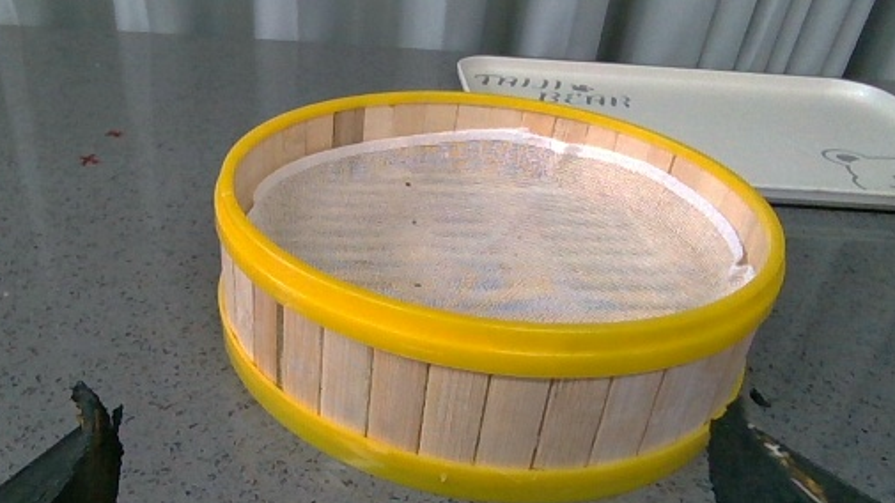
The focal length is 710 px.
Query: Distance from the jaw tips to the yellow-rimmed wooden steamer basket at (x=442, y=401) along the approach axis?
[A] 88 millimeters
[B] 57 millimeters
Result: A
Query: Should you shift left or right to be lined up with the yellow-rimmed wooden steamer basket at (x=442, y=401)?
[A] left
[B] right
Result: B
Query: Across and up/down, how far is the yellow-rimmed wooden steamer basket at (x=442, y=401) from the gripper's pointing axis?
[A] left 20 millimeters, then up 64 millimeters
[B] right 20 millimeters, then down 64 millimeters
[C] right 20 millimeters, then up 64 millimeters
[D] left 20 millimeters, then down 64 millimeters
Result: B
